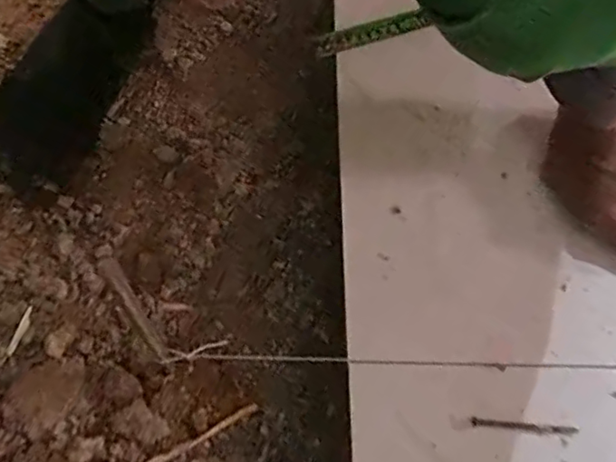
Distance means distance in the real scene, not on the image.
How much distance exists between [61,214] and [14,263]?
55mm

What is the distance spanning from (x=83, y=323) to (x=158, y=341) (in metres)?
0.063

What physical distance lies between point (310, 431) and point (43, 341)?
0.221 m

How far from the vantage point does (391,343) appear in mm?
438

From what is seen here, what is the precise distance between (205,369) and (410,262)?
18.0 centimetres

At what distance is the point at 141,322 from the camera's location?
472mm

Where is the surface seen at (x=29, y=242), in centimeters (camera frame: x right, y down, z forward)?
(-24.2, 0.8, 48.5)

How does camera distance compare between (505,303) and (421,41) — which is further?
(421,41)

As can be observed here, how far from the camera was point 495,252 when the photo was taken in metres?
0.472

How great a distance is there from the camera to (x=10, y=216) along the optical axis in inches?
19.23

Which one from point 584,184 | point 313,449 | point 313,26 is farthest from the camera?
point 313,26

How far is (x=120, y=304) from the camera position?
18.75 inches

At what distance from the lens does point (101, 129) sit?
0.527 metres

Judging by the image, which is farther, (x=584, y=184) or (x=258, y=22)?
(x=258, y=22)

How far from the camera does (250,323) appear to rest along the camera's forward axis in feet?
1.542

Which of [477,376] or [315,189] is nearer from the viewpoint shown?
[477,376]

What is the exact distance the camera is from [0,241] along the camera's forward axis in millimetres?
481

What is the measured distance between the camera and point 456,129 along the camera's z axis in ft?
1.648

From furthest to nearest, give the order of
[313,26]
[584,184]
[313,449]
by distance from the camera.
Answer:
[313,26]
[584,184]
[313,449]

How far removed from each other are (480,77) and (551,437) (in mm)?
295

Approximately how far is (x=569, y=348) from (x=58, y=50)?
1.692 ft

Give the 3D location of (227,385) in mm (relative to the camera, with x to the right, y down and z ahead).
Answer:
(-63, 115, 453)

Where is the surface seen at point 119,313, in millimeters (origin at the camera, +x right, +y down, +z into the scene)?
(-157, 66, 474)
